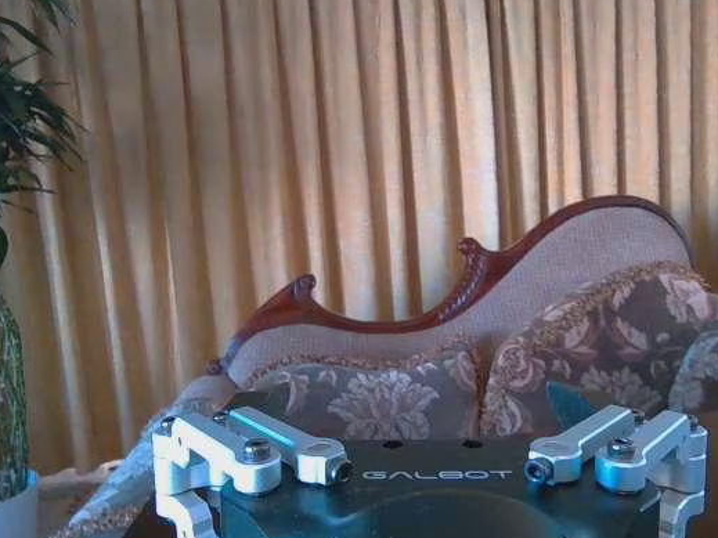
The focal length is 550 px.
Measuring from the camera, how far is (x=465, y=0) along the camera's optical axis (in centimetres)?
224.9

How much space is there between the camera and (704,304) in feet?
5.182

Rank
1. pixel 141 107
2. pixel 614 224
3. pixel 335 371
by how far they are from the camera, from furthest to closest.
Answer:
pixel 141 107 → pixel 614 224 → pixel 335 371

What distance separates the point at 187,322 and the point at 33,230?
0.712 metres

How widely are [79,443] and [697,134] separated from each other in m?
3.048

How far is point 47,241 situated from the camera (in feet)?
7.513

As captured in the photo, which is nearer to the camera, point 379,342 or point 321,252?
point 379,342

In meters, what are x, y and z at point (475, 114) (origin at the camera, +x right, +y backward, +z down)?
(0.495, -2.282, -0.658)

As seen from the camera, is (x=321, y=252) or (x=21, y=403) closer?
(x=21, y=403)

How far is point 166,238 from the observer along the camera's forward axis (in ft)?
7.638

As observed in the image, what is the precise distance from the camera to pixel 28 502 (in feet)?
5.698

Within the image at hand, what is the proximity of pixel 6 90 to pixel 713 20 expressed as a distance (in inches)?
108.98

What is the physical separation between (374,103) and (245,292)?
973mm

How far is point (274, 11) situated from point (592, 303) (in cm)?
169.0

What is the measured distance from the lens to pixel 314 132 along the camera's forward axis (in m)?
2.297

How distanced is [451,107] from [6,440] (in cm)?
199.9

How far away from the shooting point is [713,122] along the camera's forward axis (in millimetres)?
2371

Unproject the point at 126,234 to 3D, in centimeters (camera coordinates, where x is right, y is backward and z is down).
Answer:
(-95.9, -231.3, -14.4)

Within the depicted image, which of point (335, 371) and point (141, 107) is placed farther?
point (141, 107)

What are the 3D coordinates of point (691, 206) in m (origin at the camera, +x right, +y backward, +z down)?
(1.535, -2.413, -0.288)

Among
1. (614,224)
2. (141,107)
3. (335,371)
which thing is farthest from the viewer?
(141,107)

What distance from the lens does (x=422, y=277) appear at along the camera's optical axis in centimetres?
237.5

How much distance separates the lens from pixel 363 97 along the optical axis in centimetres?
228.7
